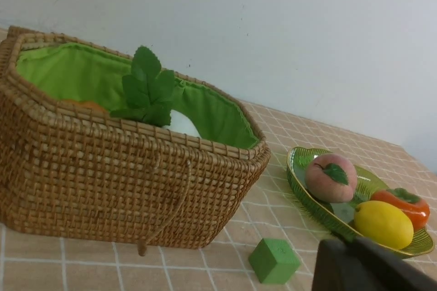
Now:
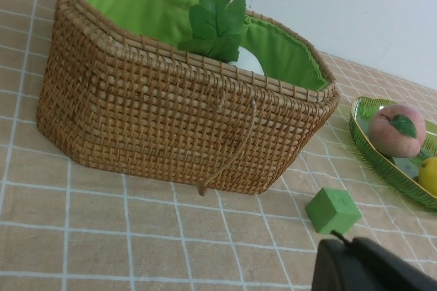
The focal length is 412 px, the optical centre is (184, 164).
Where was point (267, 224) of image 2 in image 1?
[211, 279]
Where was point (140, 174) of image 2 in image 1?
[80, 236]
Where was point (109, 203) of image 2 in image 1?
[47, 269]
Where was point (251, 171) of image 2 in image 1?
[193, 226]
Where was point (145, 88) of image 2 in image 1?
[80, 154]
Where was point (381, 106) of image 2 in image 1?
[315, 155]
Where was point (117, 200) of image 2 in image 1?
[54, 265]
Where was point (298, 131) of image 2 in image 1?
[234, 187]
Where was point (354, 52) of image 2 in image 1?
[289, 104]
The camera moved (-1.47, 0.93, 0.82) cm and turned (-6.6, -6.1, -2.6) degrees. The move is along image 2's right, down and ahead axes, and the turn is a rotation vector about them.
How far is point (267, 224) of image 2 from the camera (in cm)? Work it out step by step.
In image 1: (211, 279)
Lens distortion: small
Corrected for the turn = (211, 279) rotated by (6.6, 6.1, 2.6) degrees = (250, 232)
Disparity in x = 250 - 267 = -17 px
Pixels from centre = 250 - 184 = 66 px
Depth = (focal length × move right - pixels from centre × move ahead) / disparity = (412 × (-1.47) - 66 × 0.82) / (-17) = (-605.64 - 54.12) / (-17) = -659.76 / (-17) = 38.8 cm
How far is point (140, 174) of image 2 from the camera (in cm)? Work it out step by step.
In image 1: (80, 236)
Lens distortion: small
Corrected for the turn = (80, 236) rotated by (6.6, 6.1, 2.6) degrees = (125, 183)
Disparity in x = 125 - 140 = -15 px
Pixels from centre = 125 - 184 = -59 px
Depth = (focal length × move right - pixels from centre × move ahead) / disparity = (412 × (-1.47) - (-59) × 0.82) / (-15) = (-605.64 - (-48.38)) / (-15) = -557.26 / (-15) = 37.2 cm
